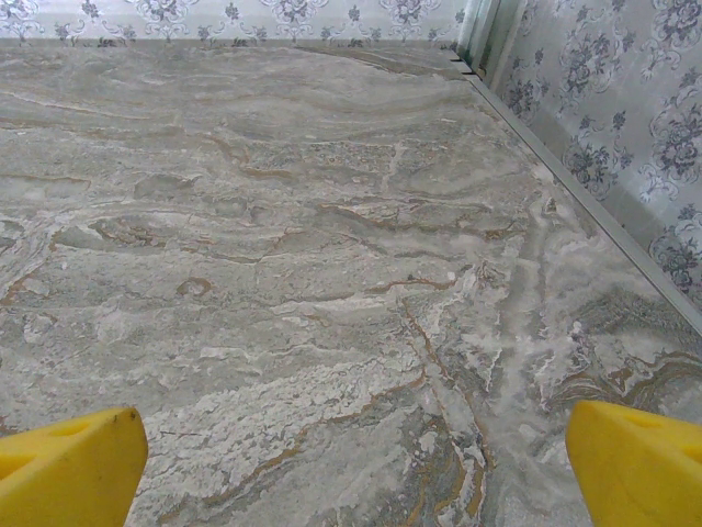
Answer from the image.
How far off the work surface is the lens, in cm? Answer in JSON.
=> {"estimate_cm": 15.9}
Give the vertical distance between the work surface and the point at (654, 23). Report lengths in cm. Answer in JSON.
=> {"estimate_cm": 7.4}
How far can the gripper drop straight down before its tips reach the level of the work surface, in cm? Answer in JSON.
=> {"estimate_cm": 6.7}
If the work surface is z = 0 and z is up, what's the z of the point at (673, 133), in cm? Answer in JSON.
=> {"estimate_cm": 2.6}
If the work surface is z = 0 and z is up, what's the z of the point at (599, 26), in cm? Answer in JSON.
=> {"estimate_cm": 5.6}
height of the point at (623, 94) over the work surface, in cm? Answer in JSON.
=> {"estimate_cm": 2.7}
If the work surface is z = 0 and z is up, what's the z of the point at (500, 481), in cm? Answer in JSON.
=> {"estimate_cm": 0.0}
